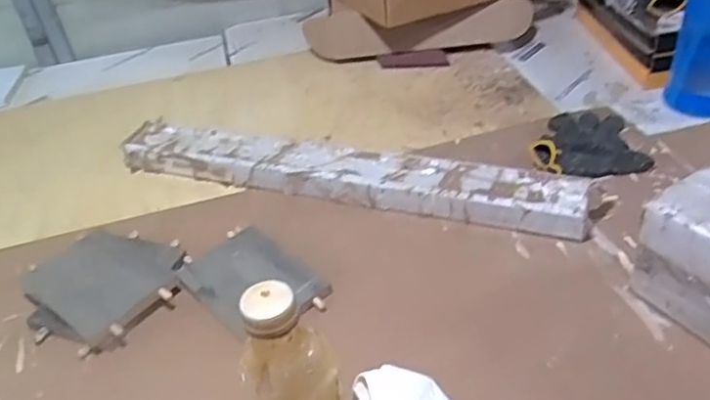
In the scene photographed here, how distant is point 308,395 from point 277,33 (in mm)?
1039

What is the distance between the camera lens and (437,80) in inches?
44.41

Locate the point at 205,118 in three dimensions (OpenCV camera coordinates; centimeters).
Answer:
(-26.6, -14.5, 113.3)

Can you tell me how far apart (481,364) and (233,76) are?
2.654 ft

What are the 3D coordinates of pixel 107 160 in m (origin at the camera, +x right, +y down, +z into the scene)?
(-0.398, -0.063, 1.023)

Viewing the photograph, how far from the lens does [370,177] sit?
838 mm

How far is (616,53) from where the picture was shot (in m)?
1.17

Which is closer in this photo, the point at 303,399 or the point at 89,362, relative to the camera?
the point at 303,399

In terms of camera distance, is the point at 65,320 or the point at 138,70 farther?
the point at 138,70

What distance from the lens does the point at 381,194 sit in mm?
834

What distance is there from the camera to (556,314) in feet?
2.27

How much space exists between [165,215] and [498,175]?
1.473ft

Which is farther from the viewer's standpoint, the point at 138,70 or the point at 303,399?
the point at 138,70

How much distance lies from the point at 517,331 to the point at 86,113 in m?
0.89

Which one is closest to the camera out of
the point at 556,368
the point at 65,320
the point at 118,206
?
the point at 556,368

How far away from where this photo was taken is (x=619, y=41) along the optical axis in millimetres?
1160

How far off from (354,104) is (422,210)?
12.91 inches

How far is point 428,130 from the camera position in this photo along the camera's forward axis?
3.313 feet

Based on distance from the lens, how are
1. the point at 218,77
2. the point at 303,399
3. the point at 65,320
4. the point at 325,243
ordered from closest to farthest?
the point at 303,399 < the point at 65,320 < the point at 325,243 < the point at 218,77

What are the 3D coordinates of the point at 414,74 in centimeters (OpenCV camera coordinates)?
(10.7, -22.6, 115.1)

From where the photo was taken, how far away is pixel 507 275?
2.432ft

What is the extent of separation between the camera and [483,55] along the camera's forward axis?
4.006 ft

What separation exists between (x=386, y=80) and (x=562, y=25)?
1.497 feet
